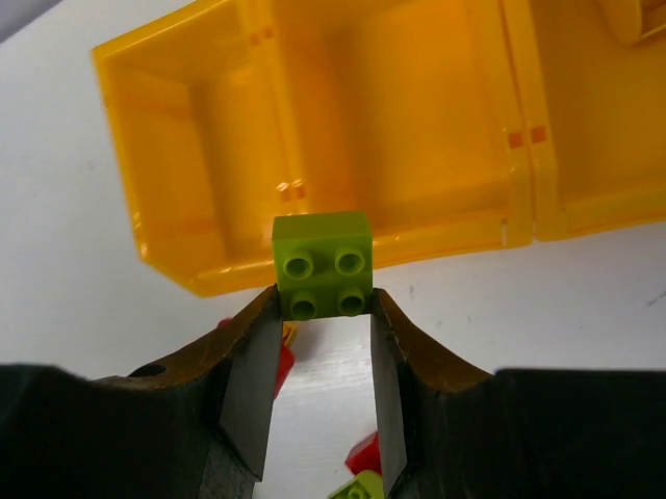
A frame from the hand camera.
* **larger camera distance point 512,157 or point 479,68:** point 479,68
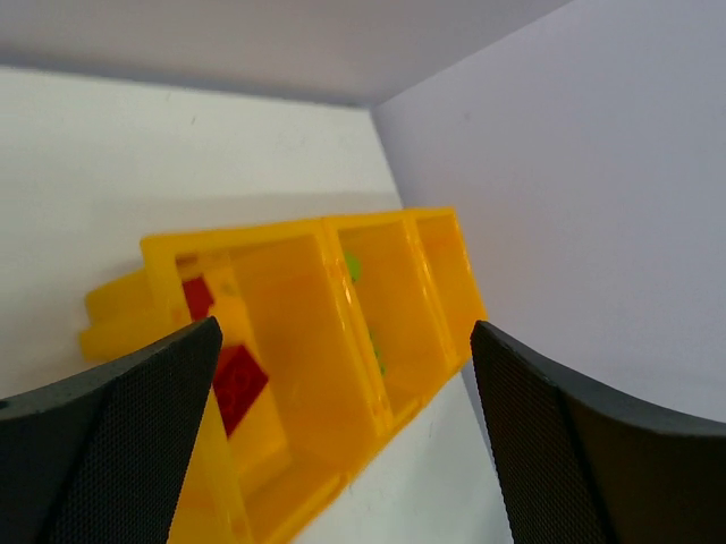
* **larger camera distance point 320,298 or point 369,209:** point 369,209
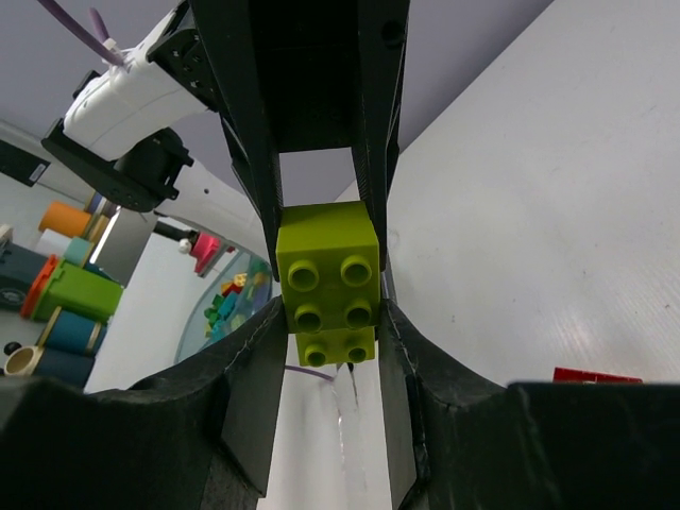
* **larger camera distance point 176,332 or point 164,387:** point 176,332
